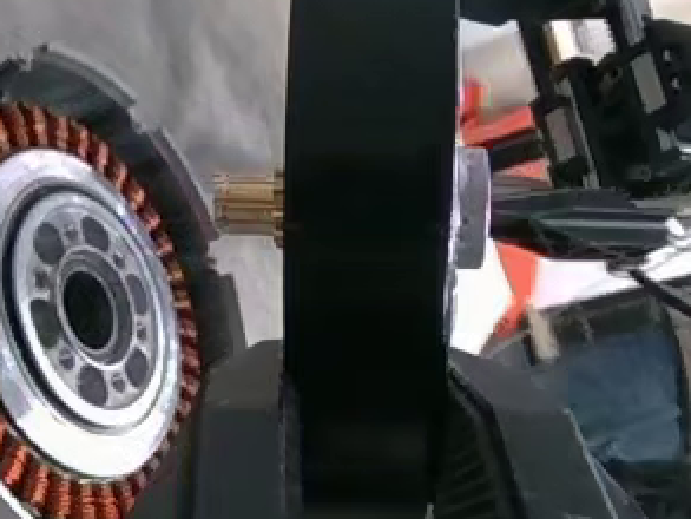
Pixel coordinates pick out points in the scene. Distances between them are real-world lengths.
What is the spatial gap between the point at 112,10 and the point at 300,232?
0.619ft

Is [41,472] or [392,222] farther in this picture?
[41,472]

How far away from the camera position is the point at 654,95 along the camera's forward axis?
28.9 centimetres

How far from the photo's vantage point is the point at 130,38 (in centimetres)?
25.8

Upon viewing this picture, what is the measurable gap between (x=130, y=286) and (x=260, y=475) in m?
0.111

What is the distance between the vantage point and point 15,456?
0.132 metres

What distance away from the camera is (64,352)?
0.150m

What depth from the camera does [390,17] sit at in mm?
88

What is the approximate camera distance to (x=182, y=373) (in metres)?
0.186

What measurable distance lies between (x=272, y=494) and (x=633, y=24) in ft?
0.866

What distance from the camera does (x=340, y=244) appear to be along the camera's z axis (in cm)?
8.6

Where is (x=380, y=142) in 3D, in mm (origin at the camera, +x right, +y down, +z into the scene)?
(3, -10, 85)

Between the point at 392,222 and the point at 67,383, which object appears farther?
the point at 67,383

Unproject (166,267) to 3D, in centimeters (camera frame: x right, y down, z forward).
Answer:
(-3.7, 0.2, 19.1)

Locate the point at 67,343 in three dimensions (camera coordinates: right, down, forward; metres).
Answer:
(-0.046, 0.014, 0.152)

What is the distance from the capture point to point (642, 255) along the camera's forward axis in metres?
0.273

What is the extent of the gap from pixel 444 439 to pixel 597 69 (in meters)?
0.244

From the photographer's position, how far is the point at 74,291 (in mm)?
161

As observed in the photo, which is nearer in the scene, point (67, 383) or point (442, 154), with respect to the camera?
point (442, 154)

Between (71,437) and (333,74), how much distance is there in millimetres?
86
